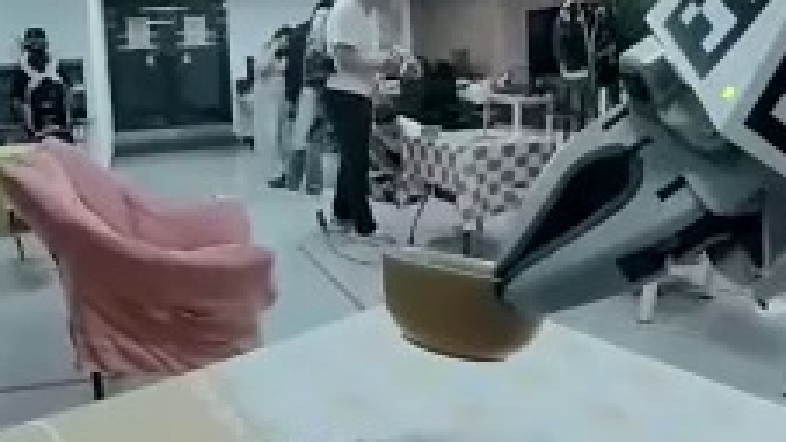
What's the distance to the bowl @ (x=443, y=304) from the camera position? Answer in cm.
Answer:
26.8
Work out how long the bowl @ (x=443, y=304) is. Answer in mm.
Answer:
85
